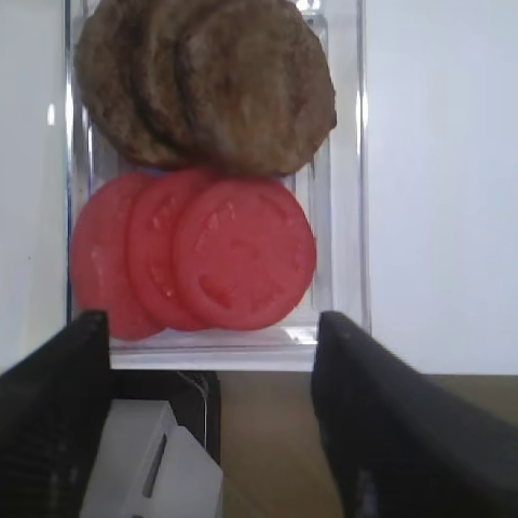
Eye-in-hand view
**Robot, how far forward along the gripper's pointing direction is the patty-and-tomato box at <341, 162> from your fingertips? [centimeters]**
Roughly 18.6 cm.

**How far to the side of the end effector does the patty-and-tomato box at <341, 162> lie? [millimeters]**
It comes to 73 mm to the right.

